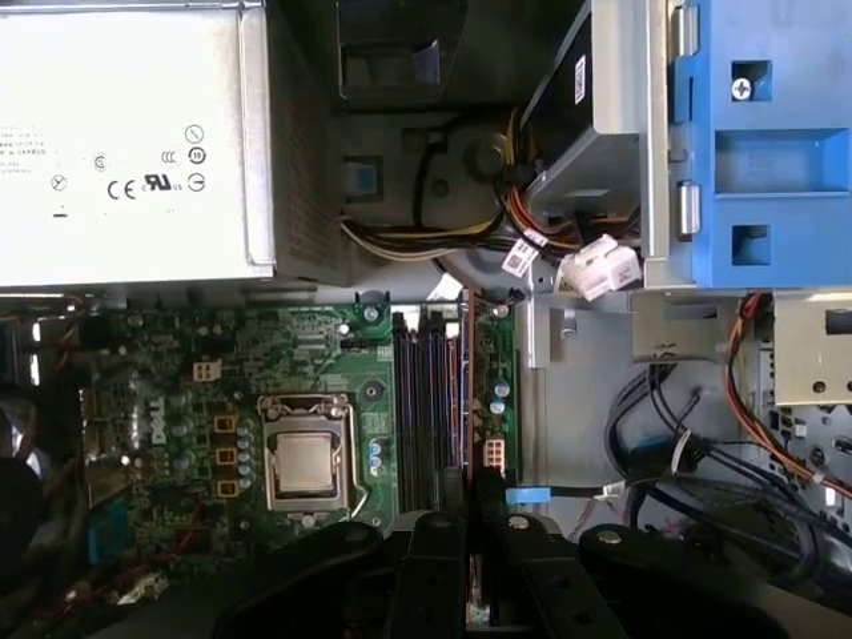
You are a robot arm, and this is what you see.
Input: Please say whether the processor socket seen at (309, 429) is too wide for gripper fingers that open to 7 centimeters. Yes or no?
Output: No.
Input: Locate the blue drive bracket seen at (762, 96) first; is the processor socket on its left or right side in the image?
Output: Left.
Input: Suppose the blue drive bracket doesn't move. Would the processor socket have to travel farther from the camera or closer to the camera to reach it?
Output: Closer.
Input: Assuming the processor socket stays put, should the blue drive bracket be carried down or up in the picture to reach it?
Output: Down.
